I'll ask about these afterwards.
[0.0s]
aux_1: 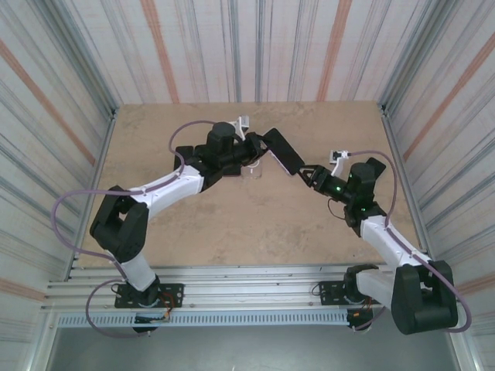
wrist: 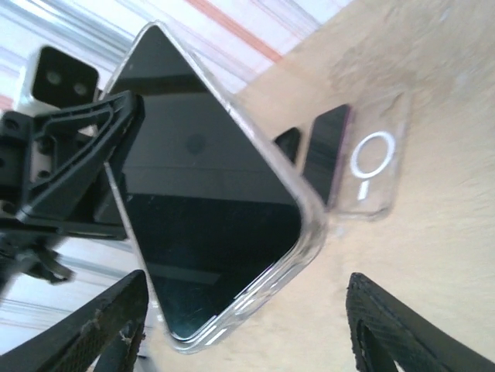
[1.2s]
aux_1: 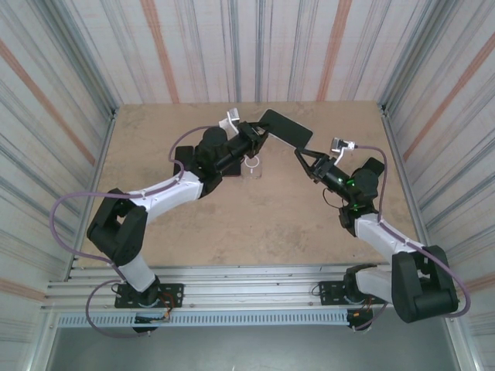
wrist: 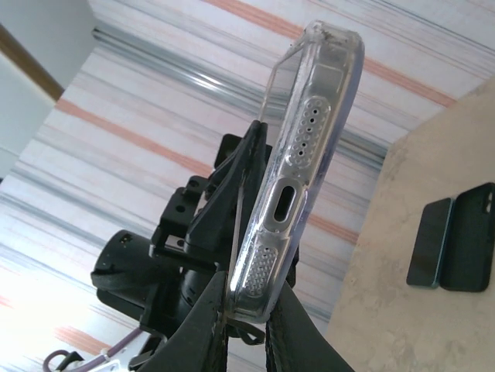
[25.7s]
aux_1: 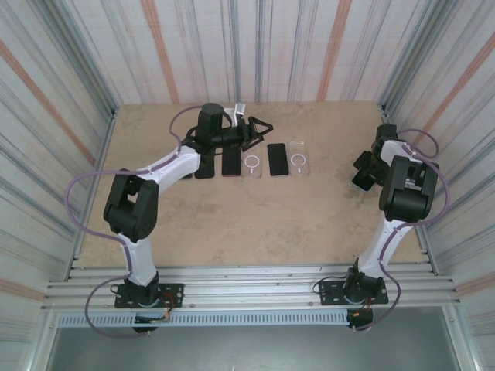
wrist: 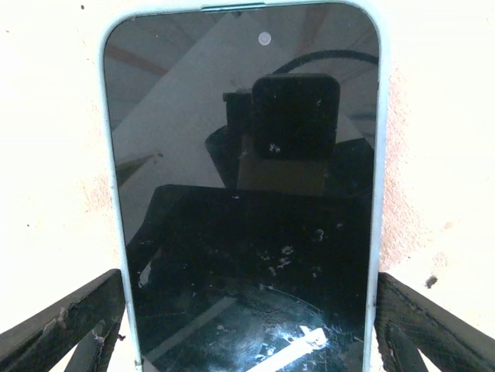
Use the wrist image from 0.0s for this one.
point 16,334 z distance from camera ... 26 inches.
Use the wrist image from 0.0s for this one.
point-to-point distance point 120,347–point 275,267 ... 2 inches.
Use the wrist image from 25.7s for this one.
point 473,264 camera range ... 4 inches.
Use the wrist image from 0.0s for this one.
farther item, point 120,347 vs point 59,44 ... Point 59,44.
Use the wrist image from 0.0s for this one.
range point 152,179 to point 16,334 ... 31 inches.
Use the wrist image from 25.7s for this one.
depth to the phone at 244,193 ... 3 inches.
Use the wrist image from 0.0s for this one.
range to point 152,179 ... 5 inches.
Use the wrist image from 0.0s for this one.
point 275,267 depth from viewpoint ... 3 inches.
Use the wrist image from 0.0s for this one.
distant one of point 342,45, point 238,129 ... Point 342,45.
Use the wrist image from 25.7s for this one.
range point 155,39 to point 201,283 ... 3 inches.
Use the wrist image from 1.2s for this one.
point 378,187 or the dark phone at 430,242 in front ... The dark phone at 430,242.
